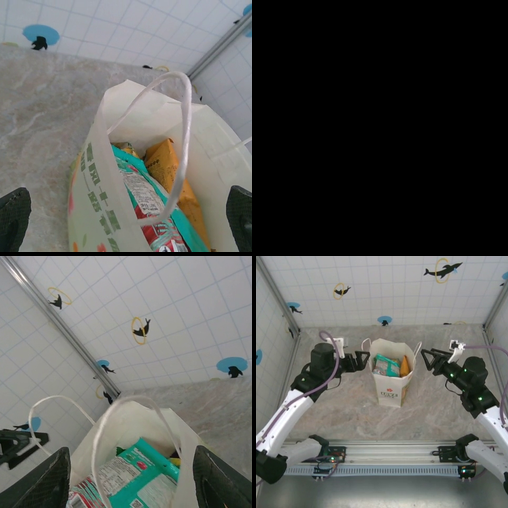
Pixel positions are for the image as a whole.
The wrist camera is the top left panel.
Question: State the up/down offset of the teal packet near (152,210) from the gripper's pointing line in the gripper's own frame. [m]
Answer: Estimate: 0.078 m down.

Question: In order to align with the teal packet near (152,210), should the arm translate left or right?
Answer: Going by the photo, right.

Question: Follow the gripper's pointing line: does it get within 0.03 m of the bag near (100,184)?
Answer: No

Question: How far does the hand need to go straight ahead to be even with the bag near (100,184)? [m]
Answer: 0.071 m.

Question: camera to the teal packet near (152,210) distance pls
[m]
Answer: It's 0.184 m away.

